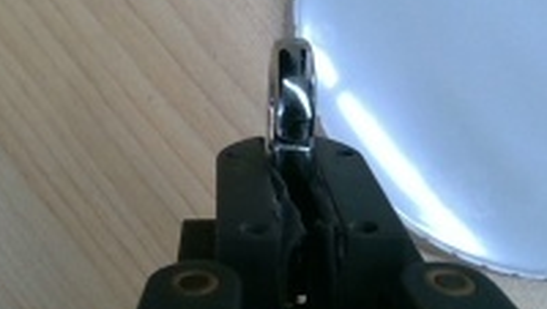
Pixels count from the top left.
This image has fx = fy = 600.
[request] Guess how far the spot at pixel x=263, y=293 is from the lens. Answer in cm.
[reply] 7.9 centimeters
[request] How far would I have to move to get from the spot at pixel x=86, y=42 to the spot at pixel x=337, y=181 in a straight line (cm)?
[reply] 13.5 centimeters
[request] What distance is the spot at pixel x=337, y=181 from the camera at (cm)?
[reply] 9.3 centimeters
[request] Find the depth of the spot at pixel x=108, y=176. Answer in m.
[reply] 0.194 meters
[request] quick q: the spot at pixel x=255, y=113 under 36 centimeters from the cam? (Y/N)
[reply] Y
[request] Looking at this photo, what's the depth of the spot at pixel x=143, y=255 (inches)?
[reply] 7.6 inches
